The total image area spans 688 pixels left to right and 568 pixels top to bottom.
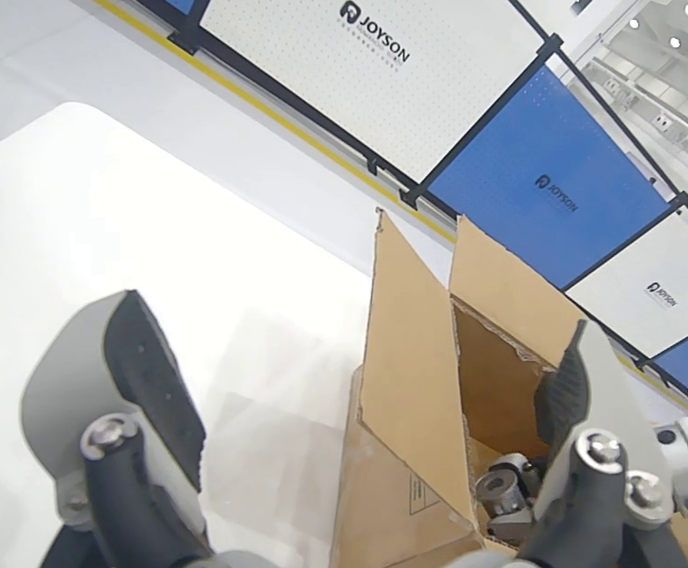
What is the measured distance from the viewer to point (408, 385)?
0.903 feet

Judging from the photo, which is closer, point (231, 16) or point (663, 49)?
point (231, 16)

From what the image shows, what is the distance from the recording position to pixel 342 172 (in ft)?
7.80

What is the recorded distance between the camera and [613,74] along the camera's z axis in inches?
222.82

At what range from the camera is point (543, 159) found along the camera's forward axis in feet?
8.39

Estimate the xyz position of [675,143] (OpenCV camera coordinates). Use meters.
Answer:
(4.504, -1.934, 5.650)

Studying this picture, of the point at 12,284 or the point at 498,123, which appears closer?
the point at 12,284

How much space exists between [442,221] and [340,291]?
7.789 ft

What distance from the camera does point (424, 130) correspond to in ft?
8.11

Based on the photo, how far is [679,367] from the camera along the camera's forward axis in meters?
3.68

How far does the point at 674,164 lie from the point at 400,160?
526.0 centimetres

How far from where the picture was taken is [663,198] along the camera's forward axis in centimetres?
268.2

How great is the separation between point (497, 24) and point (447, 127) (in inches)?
21.59

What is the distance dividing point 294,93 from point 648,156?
209.8cm

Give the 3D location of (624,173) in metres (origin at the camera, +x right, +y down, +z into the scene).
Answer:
(1.716, -0.683, 2.582)

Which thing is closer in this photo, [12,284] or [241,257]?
[12,284]

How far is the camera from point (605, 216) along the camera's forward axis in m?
2.79

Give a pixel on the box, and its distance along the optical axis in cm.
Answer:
[408, 371], 28.6 cm
